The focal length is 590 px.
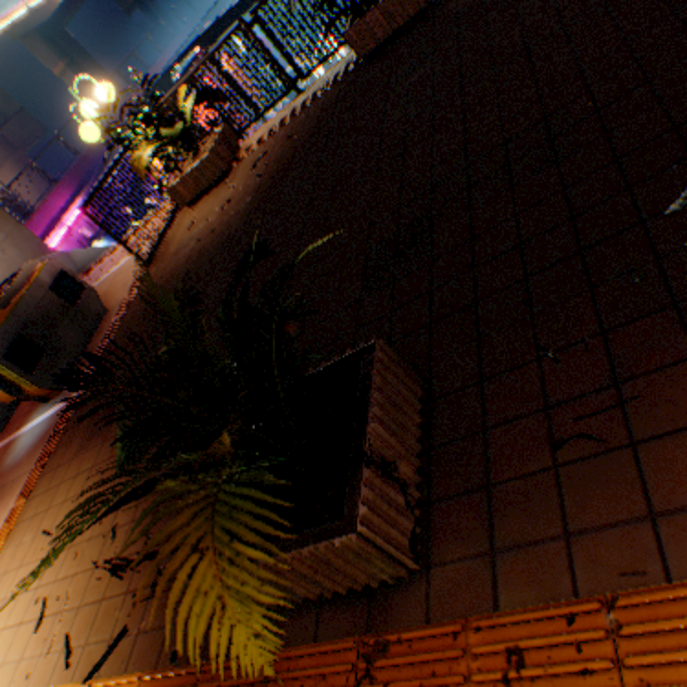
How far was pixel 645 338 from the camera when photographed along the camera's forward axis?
2368mm

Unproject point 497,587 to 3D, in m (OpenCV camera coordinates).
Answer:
(0.56, 0.89, 2.08)

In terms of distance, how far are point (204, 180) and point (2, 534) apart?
221 inches

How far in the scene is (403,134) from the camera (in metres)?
5.47

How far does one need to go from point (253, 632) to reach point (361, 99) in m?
6.44

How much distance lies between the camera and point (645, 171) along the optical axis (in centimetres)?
301

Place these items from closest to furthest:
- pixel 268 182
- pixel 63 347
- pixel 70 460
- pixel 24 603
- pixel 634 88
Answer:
pixel 634 88, pixel 24 603, pixel 70 460, pixel 268 182, pixel 63 347

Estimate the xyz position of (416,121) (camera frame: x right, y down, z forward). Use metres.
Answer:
(0.66, -1.97, 5.45)

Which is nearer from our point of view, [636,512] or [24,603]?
[636,512]

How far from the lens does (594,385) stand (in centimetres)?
238

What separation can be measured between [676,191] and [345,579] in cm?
230

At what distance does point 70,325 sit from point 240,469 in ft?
23.5

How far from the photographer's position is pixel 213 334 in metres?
5.51

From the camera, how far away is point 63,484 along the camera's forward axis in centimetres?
567

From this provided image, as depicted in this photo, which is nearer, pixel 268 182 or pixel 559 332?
pixel 559 332

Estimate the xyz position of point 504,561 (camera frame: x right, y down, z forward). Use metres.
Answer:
(0.60, 0.82, 2.13)

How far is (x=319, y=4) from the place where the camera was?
777cm

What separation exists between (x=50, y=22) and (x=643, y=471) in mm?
50281

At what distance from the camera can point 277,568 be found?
2.35 meters

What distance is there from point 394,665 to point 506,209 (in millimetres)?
2618

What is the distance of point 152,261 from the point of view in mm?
8621

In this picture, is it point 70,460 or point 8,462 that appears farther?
point 8,462

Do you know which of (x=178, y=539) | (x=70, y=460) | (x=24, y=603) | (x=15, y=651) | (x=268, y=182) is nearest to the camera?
(x=178, y=539)
